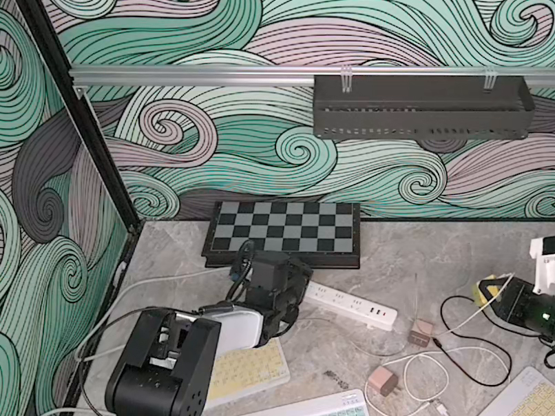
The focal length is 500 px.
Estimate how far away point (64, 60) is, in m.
0.947
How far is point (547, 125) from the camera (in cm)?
107.3
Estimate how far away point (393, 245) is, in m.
1.196
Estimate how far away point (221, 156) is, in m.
1.143
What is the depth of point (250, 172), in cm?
119.1
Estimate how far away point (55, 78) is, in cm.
95.9
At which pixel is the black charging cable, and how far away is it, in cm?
(453, 296), 108.6 cm
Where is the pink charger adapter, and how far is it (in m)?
(383, 380), 0.943 m
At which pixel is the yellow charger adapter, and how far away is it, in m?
(479, 300), 0.825 m
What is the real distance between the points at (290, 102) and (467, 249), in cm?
52.7
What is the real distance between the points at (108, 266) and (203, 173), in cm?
31.8
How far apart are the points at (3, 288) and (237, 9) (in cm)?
62.1
